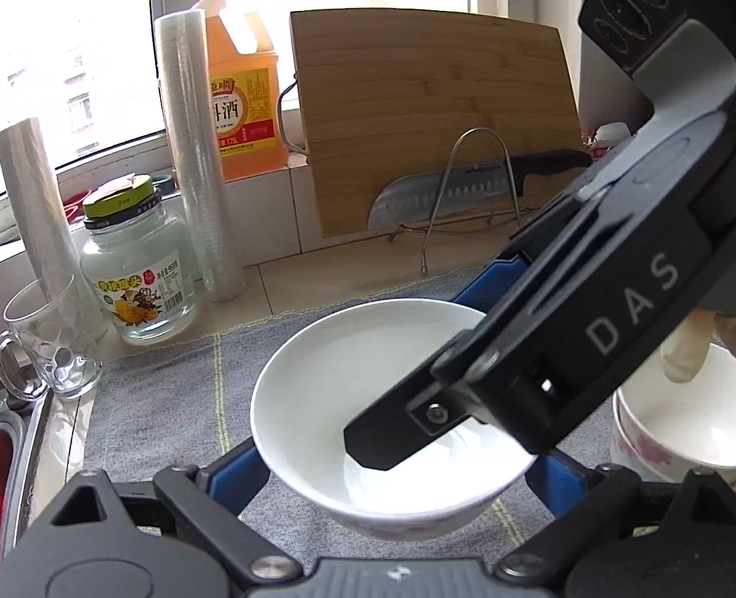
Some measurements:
| estimated depth of pixel <106, 286> | 0.34 m |
| est. distance pixel <558, 19> to the white bowl at <337, 376> | 0.66 m |
| the white bowl at <337, 376> camera depth | 0.18 m |
| the grey mat at <163, 390> range from camera | 0.32 m |
| point-to-point distance the grey mat at <163, 390>–pixel <529, 341> | 0.33 m |
| distance from camera to pixel <245, 172> | 0.46 m |
